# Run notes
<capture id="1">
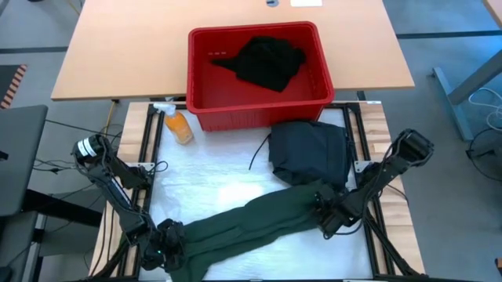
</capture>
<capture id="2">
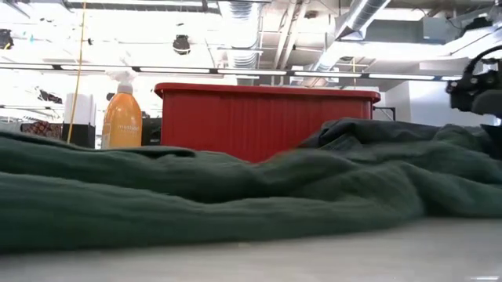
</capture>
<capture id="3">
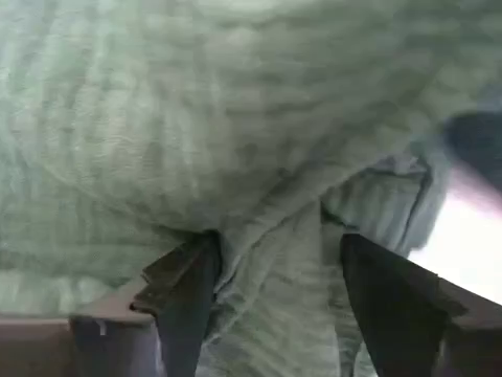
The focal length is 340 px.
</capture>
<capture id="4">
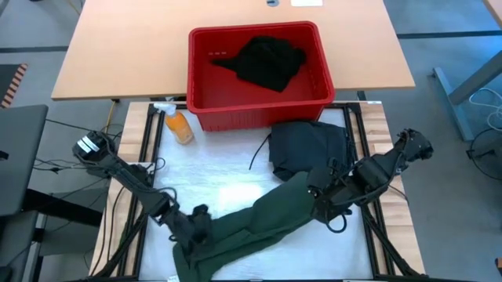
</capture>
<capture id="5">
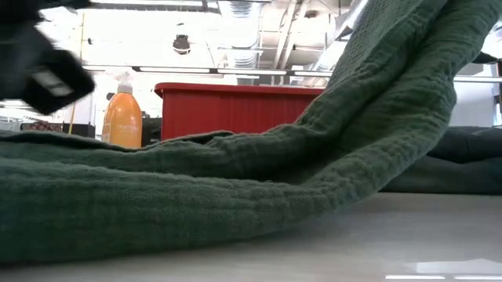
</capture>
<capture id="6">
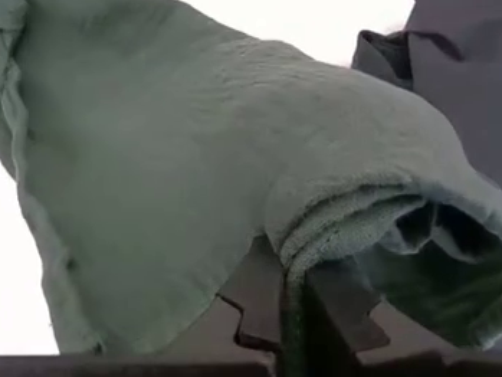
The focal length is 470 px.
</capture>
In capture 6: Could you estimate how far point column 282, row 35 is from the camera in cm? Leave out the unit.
38.5

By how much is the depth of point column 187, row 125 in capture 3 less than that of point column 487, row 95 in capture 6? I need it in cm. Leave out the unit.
17.2

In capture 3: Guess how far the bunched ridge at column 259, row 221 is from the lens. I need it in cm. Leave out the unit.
10.6

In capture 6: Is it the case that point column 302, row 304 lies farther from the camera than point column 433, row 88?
no

